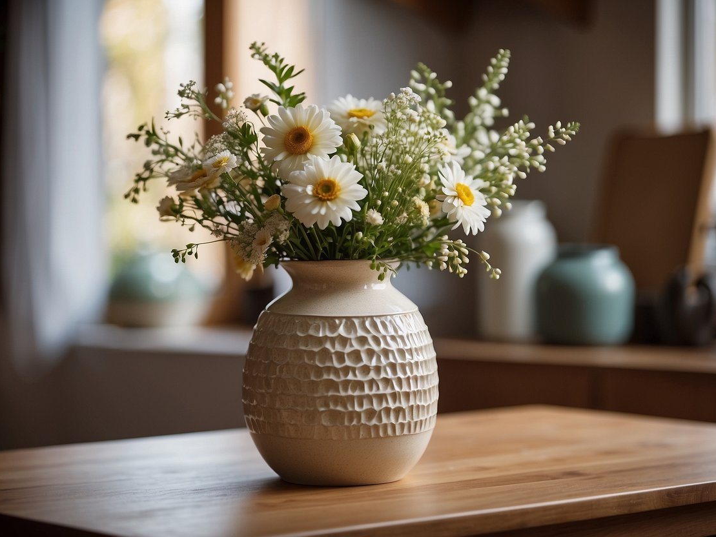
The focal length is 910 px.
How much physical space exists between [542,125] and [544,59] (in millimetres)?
223

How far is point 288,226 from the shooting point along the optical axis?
0.98m

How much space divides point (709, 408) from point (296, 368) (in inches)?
52.0

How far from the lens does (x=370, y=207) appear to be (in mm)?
1030

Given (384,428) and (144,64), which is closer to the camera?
(384,428)

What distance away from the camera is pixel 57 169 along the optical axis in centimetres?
321

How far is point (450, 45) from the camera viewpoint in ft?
10.3

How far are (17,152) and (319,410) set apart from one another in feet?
8.52

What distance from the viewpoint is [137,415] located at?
117 inches

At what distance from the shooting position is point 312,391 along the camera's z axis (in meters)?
0.98

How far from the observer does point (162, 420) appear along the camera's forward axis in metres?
2.90

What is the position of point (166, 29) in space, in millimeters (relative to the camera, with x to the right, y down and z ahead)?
(-696, -868, 3295)

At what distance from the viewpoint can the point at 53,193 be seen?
10.5ft

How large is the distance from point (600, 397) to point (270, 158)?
1.39m

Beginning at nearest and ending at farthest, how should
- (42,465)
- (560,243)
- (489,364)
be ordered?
(42,465) → (489,364) → (560,243)

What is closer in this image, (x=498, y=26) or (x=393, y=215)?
(x=393, y=215)

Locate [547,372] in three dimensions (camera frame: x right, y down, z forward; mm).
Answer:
(466, 254, 2226)

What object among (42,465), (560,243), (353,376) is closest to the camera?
(353,376)

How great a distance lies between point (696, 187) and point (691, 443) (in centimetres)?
132

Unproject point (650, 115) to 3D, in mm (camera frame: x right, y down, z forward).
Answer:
(853, -447, 2648)

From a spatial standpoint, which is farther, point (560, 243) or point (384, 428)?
point (560, 243)

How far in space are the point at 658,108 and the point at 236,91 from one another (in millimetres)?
1289

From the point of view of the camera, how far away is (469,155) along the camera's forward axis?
1183mm
